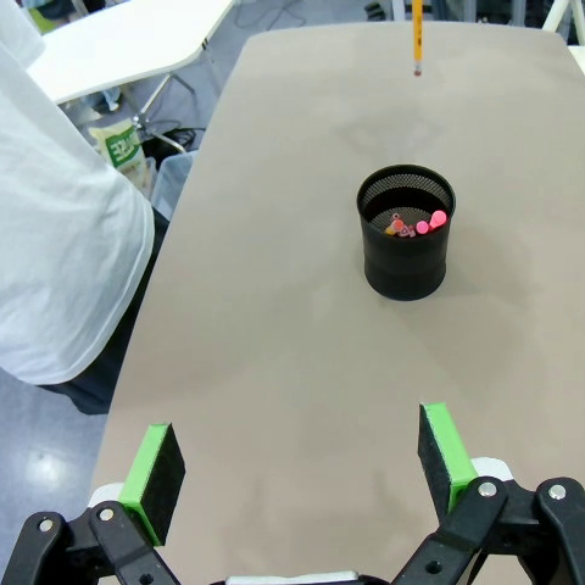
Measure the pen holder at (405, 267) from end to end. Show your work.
Physical span ≈ 12.5 cm
Edges: (405, 165), (405, 299)
Span in the image = 299 − 165 = 134 px
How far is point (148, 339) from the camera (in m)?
0.456
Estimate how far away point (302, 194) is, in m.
0.511
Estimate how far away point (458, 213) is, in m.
0.454
